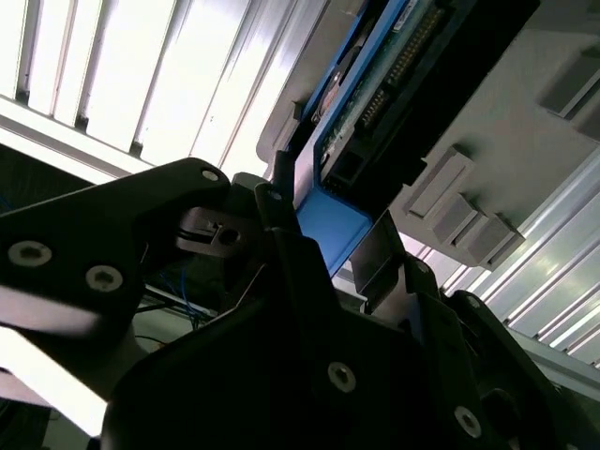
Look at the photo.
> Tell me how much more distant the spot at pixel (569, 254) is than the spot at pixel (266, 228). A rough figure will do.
Roughly 211 millimetres
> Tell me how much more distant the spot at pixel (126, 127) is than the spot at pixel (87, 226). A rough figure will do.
Roughly 188 millimetres
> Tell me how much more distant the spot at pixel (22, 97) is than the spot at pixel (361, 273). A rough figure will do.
Roughly 118 millimetres
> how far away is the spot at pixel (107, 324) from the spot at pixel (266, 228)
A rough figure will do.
Roughly 46 millimetres
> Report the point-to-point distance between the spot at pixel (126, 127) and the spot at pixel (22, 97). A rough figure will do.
Roughly 71 millimetres
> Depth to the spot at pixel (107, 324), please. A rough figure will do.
Roughly 61 millimetres
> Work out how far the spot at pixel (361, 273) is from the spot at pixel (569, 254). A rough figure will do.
Roughly 269 millimetres
